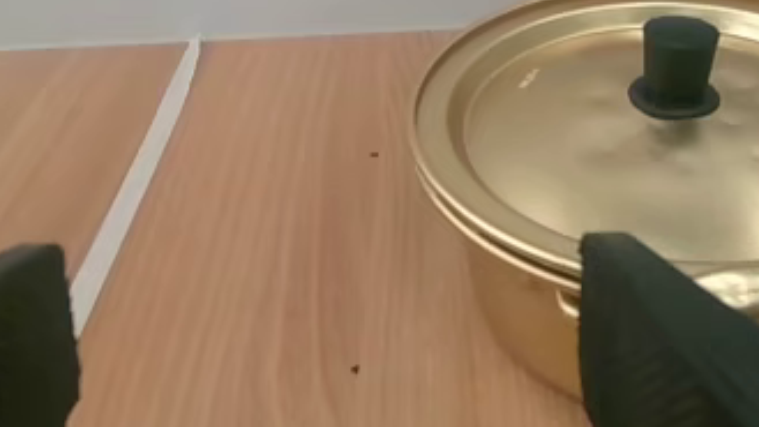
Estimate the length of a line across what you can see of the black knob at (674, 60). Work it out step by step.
True size ~ 3.1 cm
Edge pixels: (674, 17), (674, 118)
Size in the image = 118 - 17 = 101 px
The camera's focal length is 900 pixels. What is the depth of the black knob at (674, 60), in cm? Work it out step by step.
Distance = focal length * true size / size in the image = 900 * 3.1 / 101 = 27.6 cm
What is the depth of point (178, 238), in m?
0.362
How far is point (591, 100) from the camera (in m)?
0.291
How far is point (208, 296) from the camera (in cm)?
33.2
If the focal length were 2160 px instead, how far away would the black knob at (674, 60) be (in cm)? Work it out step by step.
Distance = focal length * true size / size in the image = 2160 * 3.1 / 101 = 66.3 cm
